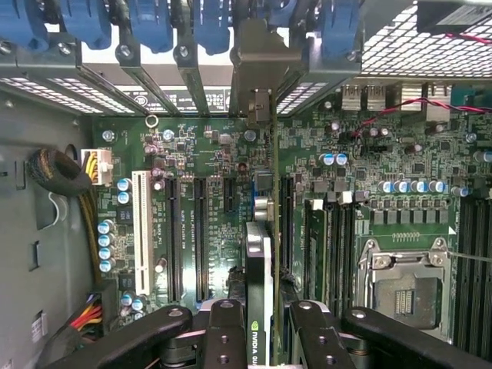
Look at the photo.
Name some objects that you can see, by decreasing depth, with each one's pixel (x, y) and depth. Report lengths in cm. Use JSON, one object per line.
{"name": "black expansion slot", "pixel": [473, 315], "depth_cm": 24.0}
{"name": "green motherboard", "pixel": [371, 220], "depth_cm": 22.9}
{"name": "black expansion slot", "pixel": [341, 218], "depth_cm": 22.5}
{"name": "black ram slot", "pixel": [287, 199], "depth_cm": 22.1}
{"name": "black ram slot", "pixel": [308, 211], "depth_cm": 21.9}
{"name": "black ram slot", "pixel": [229, 184], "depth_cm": 21.8}
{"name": "black ram slot", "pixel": [200, 184], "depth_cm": 21.8}
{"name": "silver capacitor", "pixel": [161, 264], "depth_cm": 21.7}
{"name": "black expansion slot", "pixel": [172, 191], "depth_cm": 21.5}
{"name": "silver capacitor", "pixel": [127, 298], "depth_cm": 21.4}
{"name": "silver capacitor", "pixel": [158, 185], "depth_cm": 20.8}
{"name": "white pci slot", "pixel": [141, 185], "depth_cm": 20.5}
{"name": "white power connector", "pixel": [101, 174], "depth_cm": 19.5}
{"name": "black cable bundle", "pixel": [55, 171], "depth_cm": 15.3}
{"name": "blue plastic latch", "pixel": [279, 16], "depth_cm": 9.9}
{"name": "blue plastic latch", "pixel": [211, 31], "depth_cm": 9.7}
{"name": "blue plastic latch", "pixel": [339, 20], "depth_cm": 9.5}
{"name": "blue plastic latch", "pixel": [149, 19], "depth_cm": 9.2}
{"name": "blue plastic latch", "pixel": [21, 23], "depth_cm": 9.1}
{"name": "blue plastic latch", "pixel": [88, 21], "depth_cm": 9.0}

